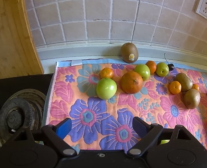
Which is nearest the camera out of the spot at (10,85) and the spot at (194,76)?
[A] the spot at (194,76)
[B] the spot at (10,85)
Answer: [B]
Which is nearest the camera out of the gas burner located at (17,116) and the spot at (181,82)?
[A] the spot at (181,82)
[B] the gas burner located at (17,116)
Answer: [B]
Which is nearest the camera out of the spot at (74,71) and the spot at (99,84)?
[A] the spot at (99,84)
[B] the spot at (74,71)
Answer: [A]
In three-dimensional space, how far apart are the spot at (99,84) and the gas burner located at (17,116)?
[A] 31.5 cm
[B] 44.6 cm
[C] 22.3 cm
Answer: [C]
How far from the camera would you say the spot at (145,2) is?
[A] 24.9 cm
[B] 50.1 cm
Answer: [A]
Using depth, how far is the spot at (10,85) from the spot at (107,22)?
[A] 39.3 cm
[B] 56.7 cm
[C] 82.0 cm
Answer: [A]
